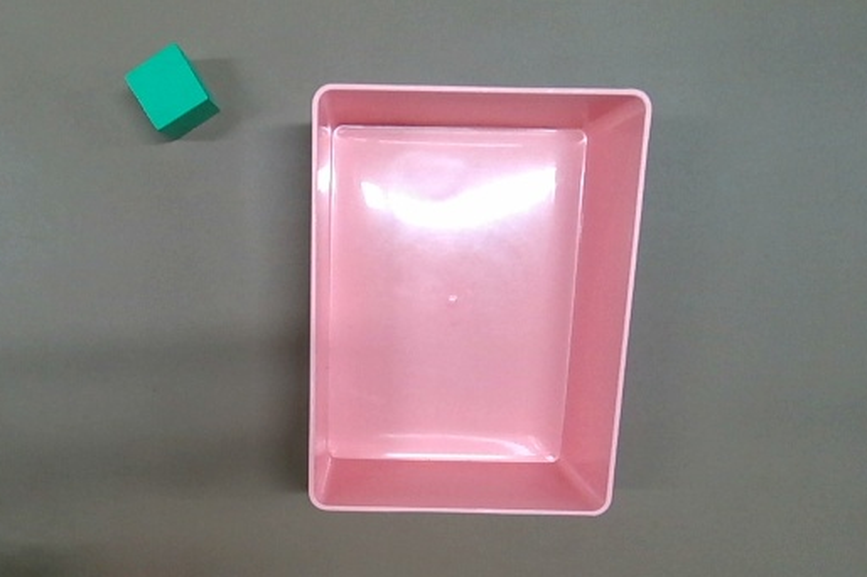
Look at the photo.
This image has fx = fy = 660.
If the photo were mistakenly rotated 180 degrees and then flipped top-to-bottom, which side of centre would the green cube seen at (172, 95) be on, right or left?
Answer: Right.
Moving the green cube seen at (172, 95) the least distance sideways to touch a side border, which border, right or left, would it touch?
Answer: Left.
